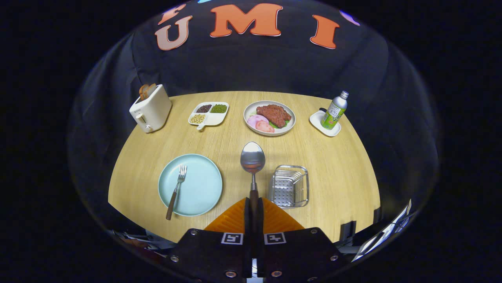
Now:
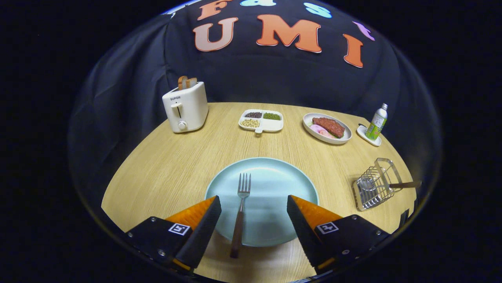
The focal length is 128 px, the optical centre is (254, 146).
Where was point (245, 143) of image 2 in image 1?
[190, 138]
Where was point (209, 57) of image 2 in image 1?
[171, 54]
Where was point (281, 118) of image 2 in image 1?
[226, 110]
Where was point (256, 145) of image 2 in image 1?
[197, 140]
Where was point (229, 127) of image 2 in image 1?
[183, 123]
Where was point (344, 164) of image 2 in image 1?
[271, 157]
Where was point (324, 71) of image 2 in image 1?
[285, 54]
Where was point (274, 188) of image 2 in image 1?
[199, 177]
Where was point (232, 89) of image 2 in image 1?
[195, 80]
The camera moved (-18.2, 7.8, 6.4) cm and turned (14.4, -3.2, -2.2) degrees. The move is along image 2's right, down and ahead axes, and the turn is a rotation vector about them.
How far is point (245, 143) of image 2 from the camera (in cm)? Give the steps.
Match in image 1: (190, 138)
Lens distortion: too large to triangulate
Depth ≈ 36.9 cm
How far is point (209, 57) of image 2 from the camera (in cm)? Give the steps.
Match in image 1: (171, 54)
Lens distortion: too large to triangulate
Depth ≈ 53.7 cm
